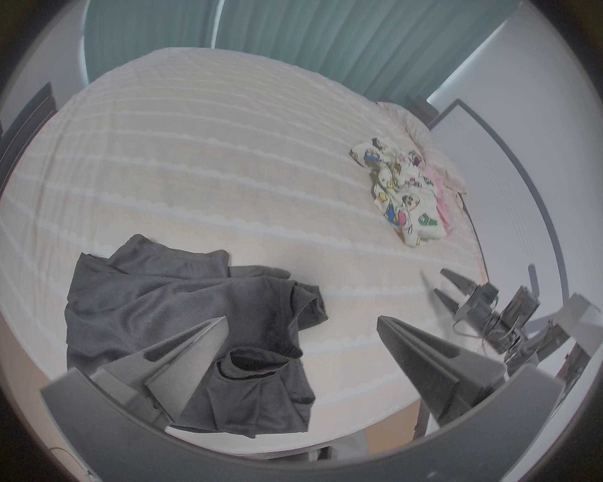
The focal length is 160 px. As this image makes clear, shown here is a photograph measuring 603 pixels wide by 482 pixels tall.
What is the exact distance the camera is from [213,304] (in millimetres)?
158

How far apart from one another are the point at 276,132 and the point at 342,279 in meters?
0.330

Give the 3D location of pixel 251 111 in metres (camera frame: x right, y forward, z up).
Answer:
(-0.119, 0.322, 0.314)

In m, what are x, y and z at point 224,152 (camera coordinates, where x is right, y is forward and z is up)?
(-0.135, 0.250, 0.157)

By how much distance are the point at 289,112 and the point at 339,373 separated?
0.580m

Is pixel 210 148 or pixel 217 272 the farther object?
pixel 210 148

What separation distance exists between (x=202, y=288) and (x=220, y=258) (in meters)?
0.041

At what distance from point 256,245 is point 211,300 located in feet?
0.295

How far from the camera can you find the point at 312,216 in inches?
10.48

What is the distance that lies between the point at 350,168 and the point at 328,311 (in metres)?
0.320

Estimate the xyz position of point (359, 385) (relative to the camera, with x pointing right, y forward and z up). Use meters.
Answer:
(0.088, 0.186, -0.217)

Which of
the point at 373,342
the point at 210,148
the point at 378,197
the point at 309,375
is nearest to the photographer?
the point at 309,375

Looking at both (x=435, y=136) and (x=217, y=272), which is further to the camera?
(x=435, y=136)

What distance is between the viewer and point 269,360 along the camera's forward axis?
15.7cm

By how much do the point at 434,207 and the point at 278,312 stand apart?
16.30 inches

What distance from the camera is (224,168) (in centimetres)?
23.9

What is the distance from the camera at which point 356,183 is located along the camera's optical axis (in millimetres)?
349

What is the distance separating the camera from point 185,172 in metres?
0.211

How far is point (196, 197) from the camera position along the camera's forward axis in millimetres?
205

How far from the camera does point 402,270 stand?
305mm

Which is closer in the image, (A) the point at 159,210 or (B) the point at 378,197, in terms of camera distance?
(A) the point at 159,210

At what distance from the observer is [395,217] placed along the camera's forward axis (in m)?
0.324

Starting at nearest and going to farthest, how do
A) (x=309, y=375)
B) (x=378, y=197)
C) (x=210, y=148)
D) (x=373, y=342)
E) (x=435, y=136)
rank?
(x=309, y=375)
(x=373, y=342)
(x=210, y=148)
(x=378, y=197)
(x=435, y=136)
